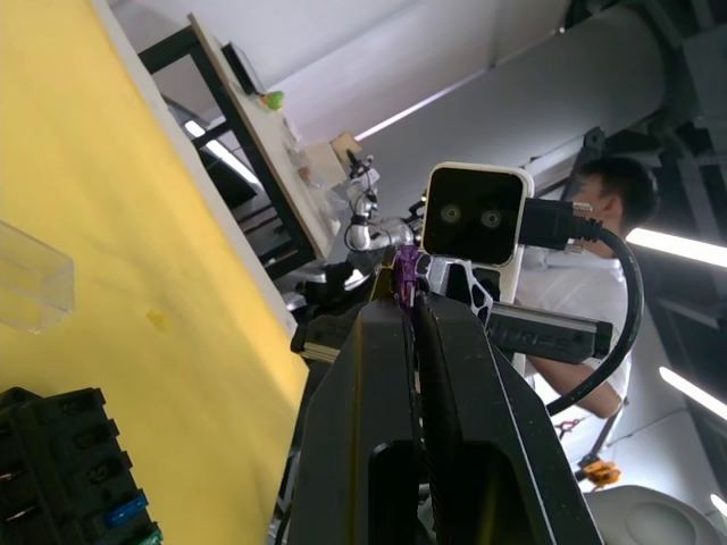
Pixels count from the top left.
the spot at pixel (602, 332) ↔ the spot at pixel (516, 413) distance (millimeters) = 133
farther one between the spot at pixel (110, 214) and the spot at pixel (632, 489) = spot at pixel (110, 214)
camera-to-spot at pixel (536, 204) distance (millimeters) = 199
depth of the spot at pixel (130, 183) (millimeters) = 413
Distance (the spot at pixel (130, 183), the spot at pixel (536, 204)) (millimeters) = 368
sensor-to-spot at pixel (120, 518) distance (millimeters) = 176
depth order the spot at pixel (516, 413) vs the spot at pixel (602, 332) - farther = spot at pixel (602, 332)
